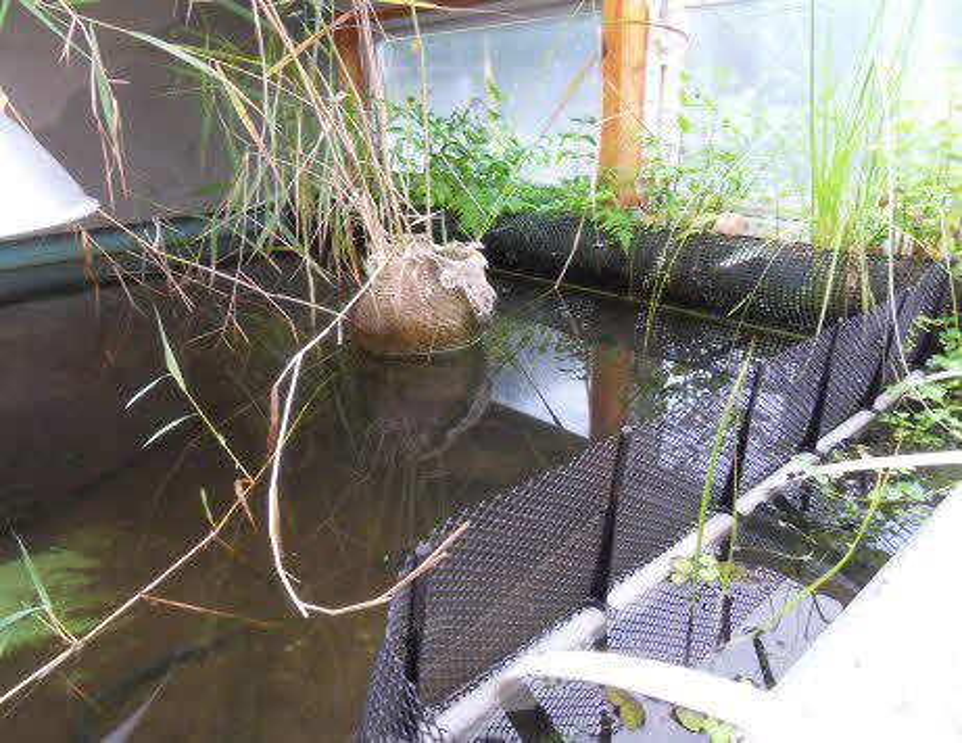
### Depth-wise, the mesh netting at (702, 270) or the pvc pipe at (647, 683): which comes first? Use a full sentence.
Of the two, the mesh netting at (702, 270) and the pvc pipe at (647, 683), the one nearest the camera is the pvc pipe.

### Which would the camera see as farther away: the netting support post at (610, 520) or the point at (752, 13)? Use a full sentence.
Comparing the netting support post at (610, 520) with the point at (752, 13), the object at greater depth is the point at (752, 13).

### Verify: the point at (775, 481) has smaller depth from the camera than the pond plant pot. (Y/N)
Y.

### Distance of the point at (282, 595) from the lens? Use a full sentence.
The distance between the lens and the point at (282, 595) is 35.1 in.

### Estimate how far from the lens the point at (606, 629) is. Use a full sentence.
The range from the camera to the point at (606, 629) is 32.1 in.

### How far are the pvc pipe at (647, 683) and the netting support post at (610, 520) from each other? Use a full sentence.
As the crow flies, the pvc pipe at (647, 683) to the netting support post at (610, 520) is 9.9 in.

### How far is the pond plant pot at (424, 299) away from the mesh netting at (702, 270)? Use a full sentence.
Going straight from the pond plant pot at (424, 299) to the mesh netting at (702, 270) covers 25.1 in.

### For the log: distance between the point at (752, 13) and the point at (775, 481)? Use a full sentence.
The distance separating the point at (752, 13) and the point at (775, 481) is roughly 48.1 in.

